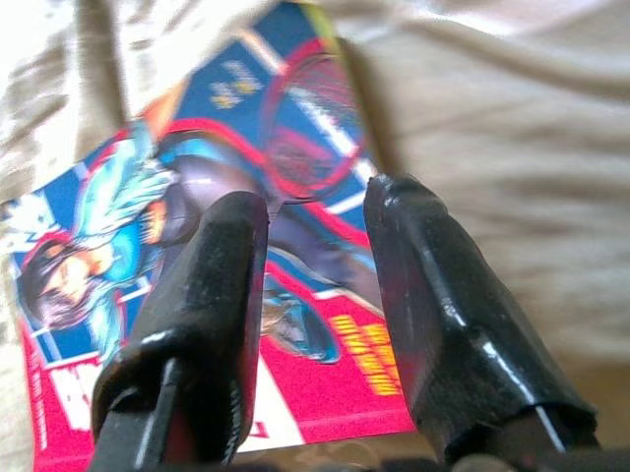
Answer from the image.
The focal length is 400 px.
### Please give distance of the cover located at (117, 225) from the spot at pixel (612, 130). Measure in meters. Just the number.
0.187

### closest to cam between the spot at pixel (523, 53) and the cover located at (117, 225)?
spot at pixel (523, 53)

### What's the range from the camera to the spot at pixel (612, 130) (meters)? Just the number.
0.104

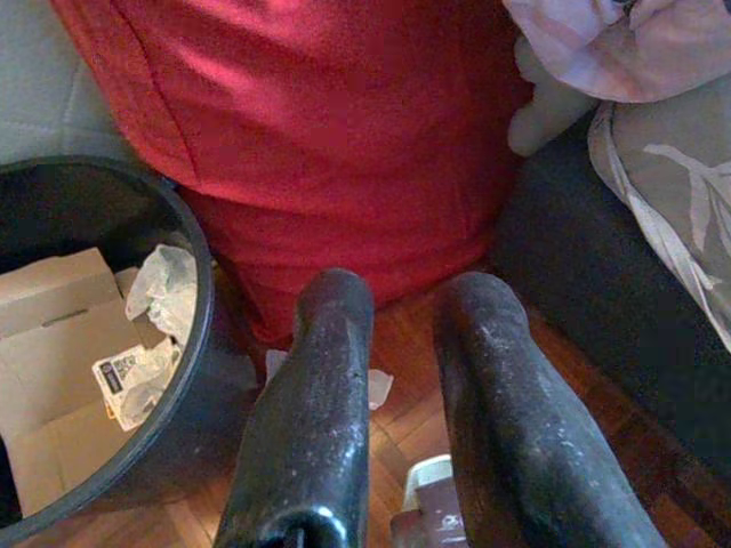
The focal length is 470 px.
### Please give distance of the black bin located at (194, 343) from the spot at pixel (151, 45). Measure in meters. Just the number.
0.182

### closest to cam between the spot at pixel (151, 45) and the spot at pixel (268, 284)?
spot at pixel (151, 45)

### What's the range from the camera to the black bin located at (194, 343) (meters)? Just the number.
0.297

